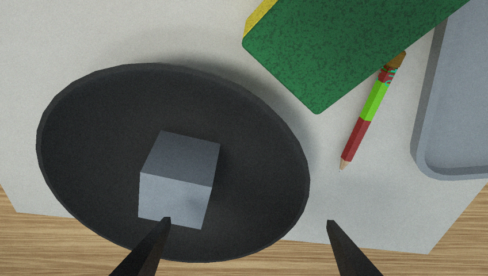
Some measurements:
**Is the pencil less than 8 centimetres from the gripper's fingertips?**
no

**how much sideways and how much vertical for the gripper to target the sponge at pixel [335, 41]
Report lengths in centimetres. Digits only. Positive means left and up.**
[-3.9, 9.7]

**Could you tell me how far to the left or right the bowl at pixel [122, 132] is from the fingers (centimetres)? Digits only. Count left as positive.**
9.4

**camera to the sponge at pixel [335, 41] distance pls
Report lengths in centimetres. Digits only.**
13.4

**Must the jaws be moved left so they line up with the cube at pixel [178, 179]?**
yes

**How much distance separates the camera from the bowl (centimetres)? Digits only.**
21.6

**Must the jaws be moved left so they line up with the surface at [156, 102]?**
yes

